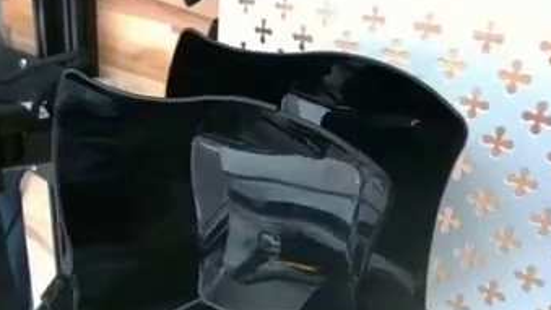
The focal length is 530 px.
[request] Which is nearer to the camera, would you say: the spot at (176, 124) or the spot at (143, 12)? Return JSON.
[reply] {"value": "spot at (176, 124)"}
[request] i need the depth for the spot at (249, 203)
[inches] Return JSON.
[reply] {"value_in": 4.9}
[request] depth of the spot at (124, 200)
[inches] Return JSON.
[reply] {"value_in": 5.3}
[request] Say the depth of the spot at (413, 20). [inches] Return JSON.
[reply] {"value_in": 5.5}
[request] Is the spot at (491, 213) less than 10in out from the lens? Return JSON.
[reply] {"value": true}
